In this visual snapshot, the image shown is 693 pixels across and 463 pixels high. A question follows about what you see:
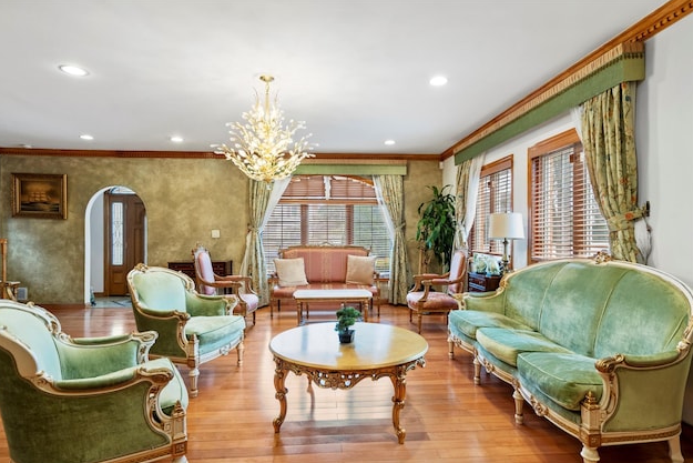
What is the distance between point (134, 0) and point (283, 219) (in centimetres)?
493

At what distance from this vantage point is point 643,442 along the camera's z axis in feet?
7.24

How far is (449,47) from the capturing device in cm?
290

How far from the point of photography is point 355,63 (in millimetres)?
3167

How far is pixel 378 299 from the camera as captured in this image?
5774 mm

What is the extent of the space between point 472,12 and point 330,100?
186cm

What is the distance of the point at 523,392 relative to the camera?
2577mm

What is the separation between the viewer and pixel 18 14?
2476 mm

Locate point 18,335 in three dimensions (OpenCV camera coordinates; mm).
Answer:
(-1613, 512, 1850)

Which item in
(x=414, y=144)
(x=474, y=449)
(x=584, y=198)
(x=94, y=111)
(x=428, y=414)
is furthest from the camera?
(x=414, y=144)

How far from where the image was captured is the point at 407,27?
2624 millimetres

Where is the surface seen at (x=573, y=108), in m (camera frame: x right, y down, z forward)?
(1.97, -1.06, 3.29)

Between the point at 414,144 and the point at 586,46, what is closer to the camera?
the point at 586,46

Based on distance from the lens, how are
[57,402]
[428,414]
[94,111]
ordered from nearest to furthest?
[57,402], [428,414], [94,111]

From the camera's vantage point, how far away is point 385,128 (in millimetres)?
5112

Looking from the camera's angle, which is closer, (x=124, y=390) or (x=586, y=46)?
(x=124, y=390)

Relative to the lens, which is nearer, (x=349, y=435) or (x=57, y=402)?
(x=57, y=402)

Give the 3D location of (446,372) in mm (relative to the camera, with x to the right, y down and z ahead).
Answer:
(965, 1362, 3658)

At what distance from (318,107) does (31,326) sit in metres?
3.23

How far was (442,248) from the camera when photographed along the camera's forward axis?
6.20m

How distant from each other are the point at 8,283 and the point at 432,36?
6320 millimetres

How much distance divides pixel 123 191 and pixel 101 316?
122 inches

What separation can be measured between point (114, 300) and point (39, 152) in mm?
2968
